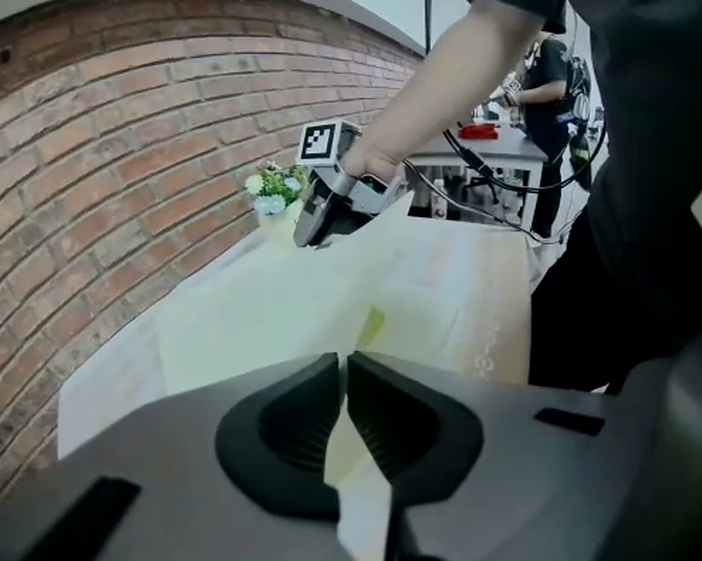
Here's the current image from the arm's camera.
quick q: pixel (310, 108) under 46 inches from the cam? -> Yes.
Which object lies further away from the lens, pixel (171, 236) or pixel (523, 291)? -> pixel (171, 236)
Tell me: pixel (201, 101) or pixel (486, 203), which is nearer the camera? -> pixel (201, 101)
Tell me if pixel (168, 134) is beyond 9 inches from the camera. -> Yes.
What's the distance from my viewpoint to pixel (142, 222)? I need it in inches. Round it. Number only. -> 12
